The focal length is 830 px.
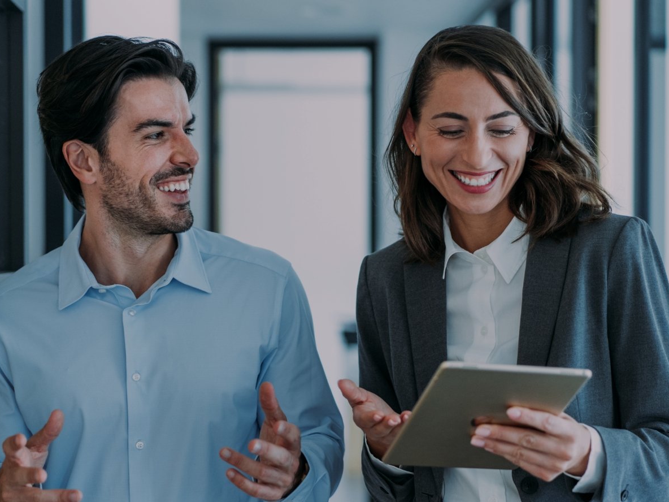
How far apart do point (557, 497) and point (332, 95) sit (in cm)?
566

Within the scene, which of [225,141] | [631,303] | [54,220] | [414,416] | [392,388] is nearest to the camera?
[414,416]

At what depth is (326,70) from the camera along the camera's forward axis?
673 centimetres

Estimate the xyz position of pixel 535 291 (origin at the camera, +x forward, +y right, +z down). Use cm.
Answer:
(134, 32, 7)

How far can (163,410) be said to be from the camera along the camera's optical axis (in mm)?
1451

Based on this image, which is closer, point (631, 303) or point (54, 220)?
point (631, 303)

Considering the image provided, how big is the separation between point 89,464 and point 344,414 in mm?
4155

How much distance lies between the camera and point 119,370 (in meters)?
1.45

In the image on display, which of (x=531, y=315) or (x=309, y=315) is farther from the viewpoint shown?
(x=309, y=315)

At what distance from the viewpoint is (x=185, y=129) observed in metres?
1.67

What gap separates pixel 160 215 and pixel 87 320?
0.75 feet

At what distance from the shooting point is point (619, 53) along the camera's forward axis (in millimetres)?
3263

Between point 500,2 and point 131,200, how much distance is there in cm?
427

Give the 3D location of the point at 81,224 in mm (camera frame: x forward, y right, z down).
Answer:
(1629, -502, -52)

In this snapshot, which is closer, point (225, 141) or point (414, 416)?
point (414, 416)

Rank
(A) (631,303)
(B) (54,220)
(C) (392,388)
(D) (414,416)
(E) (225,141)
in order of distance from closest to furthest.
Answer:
(D) (414,416)
(A) (631,303)
(C) (392,388)
(B) (54,220)
(E) (225,141)

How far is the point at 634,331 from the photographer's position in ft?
4.23

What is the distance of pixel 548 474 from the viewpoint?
3.69 ft

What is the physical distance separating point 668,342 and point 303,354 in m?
0.62

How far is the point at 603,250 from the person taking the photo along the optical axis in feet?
4.35

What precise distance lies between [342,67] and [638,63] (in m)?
4.02

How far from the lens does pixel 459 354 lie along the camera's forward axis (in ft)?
4.69

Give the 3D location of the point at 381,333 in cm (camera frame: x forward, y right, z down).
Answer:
(155, 9, 15)
